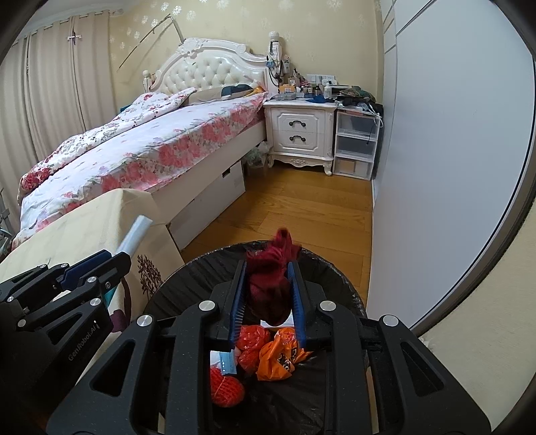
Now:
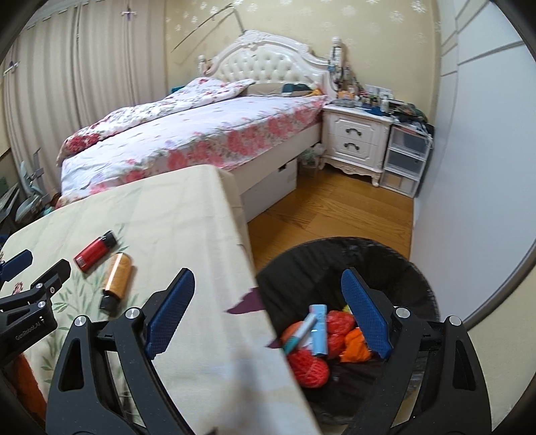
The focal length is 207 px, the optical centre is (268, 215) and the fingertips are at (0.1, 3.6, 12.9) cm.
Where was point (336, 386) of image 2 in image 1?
[254, 407]
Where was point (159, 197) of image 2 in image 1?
[76, 228]
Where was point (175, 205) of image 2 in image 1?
[84, 235]
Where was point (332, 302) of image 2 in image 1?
[245, 315]
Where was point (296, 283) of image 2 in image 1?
[197, 298]
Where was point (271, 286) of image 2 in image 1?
[170, 304]
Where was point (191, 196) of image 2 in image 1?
[96, 224]
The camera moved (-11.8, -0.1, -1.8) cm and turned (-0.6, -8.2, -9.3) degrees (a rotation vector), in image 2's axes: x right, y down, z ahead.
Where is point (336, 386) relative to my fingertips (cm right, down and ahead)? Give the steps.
Same point in image 1: (254, 407)
Lens distortion: too large to triangulate
Depth by eye ≈ 18.6 cm
Right of the camera ≈ 8.6 cm
Down from the camera ≈ 21.9 cm
From the fingertips = (right, down, depth) − fingertips = (8.6, 21.9, 18.6) − (0.1, 3.6, 12.9) = (8.5, 18.3, 5.7) cm
Between the fingers? no
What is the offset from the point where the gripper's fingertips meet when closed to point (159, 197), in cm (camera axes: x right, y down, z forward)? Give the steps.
Same point in image 1: (76, 228)
Lens distortion: too large to triangulate
Depth by eye ≈ 30.1 cm
Right of the camera ≈ -17.7 cm
Down from the camera ≈ -3.0 cm
From the fingertips = (right, down, depth) − fingertips = (-17.7, -3.0, 30.1) − (0.1, 3.6, 12.9) = (-17.8, -6.6, 17.2) cm
Between the fingers? no
